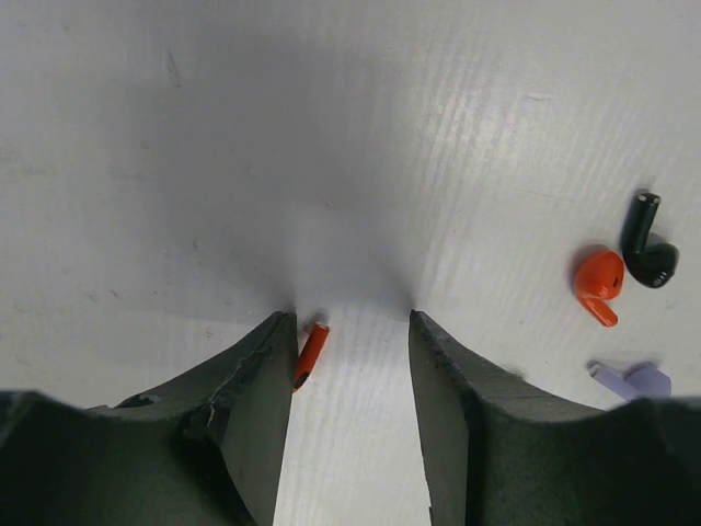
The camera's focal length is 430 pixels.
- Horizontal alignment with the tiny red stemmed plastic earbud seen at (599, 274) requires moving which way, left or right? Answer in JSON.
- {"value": "right"}
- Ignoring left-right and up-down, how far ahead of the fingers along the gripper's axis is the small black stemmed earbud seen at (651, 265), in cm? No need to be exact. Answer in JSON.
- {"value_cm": 1}
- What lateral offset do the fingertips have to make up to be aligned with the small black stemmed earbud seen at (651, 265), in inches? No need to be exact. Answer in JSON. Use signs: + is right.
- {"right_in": 4}
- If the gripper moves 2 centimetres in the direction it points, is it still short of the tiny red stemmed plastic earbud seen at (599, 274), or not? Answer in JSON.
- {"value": false}
